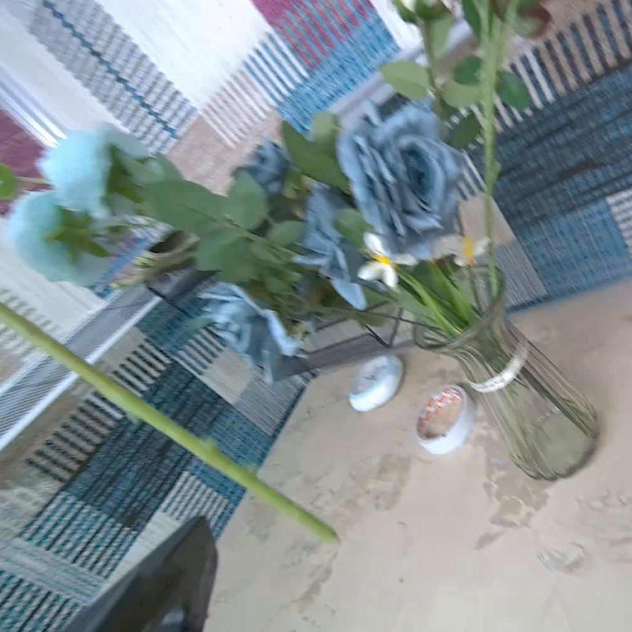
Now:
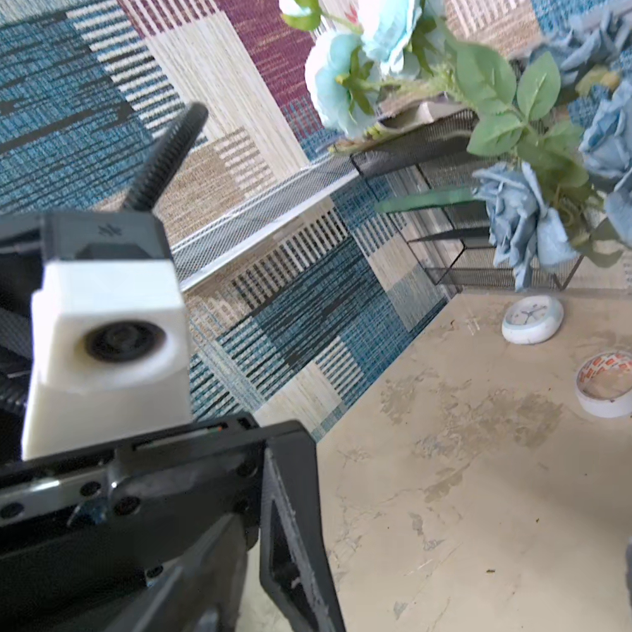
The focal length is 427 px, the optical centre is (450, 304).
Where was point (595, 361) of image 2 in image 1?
[430, 403]
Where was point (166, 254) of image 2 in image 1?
moved
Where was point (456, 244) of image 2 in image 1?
hidden
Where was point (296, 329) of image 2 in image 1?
[128, 484]
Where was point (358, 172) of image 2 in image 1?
[160, 297]
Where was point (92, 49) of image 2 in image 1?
out of view
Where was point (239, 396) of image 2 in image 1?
[66, 590]
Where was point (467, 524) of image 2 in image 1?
[340, 617]
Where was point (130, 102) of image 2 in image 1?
out of view
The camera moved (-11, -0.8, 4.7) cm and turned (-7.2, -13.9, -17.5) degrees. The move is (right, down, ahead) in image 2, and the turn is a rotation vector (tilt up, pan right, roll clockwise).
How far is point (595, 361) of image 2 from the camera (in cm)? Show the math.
Same point in image 1: (430, 403)
Lens distortion: small, but non-square pixels can throw off triangulation
Depth by eye ≈ 60.4 cm
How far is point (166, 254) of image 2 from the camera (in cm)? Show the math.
Same point in image 1: it moved, so can't triangulate
Depth by eye ≈ 13.4 cm
